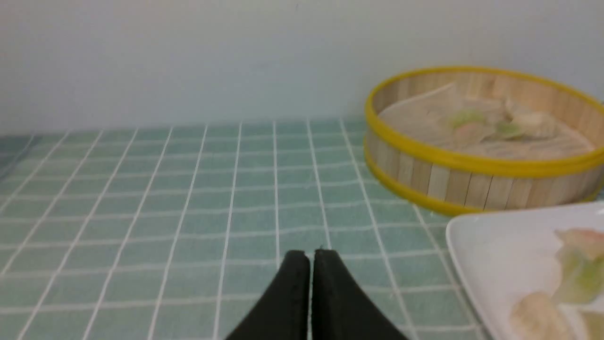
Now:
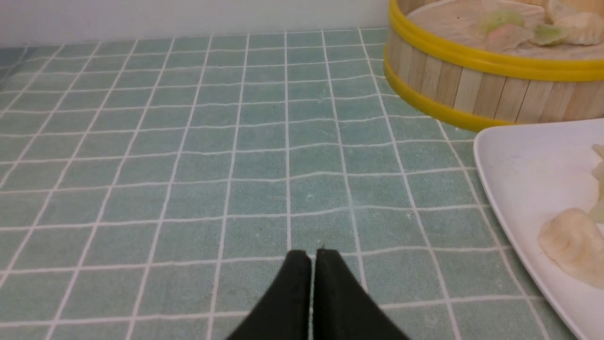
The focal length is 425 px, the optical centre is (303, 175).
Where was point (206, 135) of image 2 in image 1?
[202, 219]
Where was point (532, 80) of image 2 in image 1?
[494, 172]
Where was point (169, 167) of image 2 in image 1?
[166, 250]
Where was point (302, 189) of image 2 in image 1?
hidden
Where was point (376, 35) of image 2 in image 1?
[357, 126]
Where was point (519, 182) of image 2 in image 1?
[489, 264]
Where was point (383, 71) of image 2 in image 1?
[364, 158]
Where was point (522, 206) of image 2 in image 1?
[492, 287]
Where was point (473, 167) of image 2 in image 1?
[447, 251]
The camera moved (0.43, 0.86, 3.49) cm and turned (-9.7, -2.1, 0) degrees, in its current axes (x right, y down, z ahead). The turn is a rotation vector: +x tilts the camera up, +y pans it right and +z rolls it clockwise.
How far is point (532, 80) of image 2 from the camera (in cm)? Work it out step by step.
Same point in image 1: (494, 172)
Lens distortion: small
With the camera's turn undone = (494, 172) rotated by (9.7, 2.1, 0) degrees = (516, 99)
Parallax in y = 99 − 80 = 19 px
Pixels from centre = 99 − 175 = -76 px
Depth = (focal length × move down − pixels from centre × move ahead) / parallax = (425 × 0.86 − (-76) × 3.49) / 19 = (365.5 − (-265.24)) / 19 = 630.74 / 19 = 33.2 cm
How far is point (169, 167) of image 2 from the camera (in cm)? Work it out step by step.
Same point in image 1: (166, 250)
Lens distortion: small
With the camera's turn undone = (166, 250) rotated by (9.7, 2.1, 0) degrees = (185, 177)
Parallax in x = 185 − 169 = 16 px
Pixels from centre = 185 − 303 = -118 px
Depth = (focal length × move right − pixels from centre × move ahead) / parallax = (425 × 0.43 − (-118) × 3.49) / 16 = (182.75 − (-411.82)) / 16 = 594.57 / 16 = 37.2 cm
